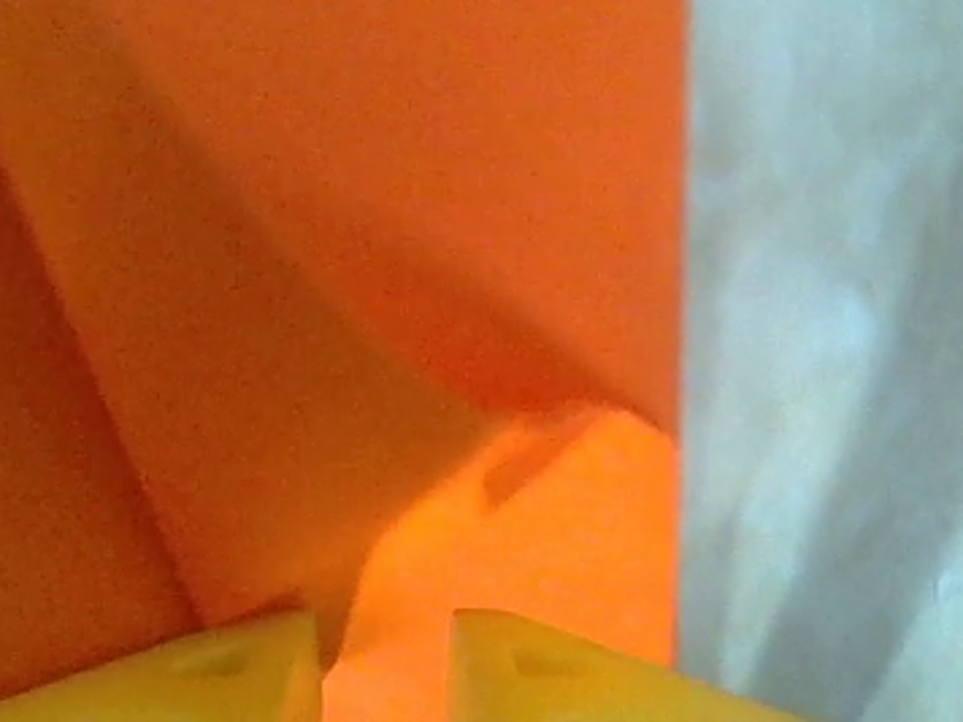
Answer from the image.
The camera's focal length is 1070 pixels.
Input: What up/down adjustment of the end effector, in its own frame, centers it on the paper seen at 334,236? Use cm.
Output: up by 4 centimeters
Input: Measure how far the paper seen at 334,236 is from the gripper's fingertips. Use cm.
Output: 4 centimeters
